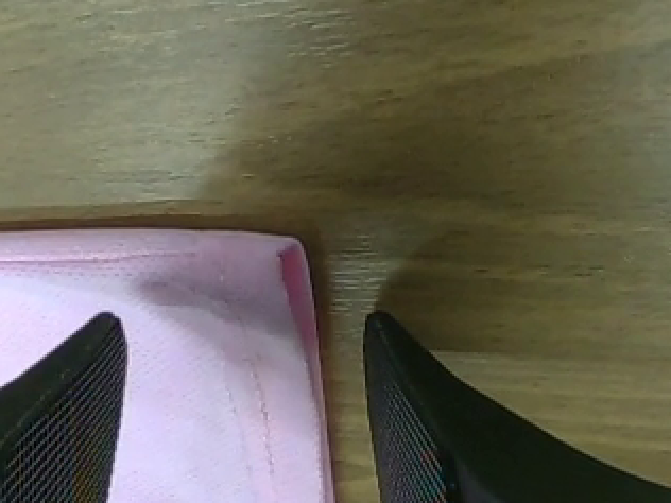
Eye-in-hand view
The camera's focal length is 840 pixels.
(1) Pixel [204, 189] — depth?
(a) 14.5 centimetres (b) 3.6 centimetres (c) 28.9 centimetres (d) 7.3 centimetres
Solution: (a)
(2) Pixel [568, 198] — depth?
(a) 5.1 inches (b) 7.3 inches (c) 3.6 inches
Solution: (a)
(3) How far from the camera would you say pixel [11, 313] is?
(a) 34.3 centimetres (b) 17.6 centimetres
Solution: (b)
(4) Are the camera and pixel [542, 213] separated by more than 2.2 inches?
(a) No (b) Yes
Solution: (b)
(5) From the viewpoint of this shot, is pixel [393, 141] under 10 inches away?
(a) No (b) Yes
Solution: (b)
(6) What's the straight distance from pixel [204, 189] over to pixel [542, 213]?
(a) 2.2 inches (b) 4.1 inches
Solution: (a)
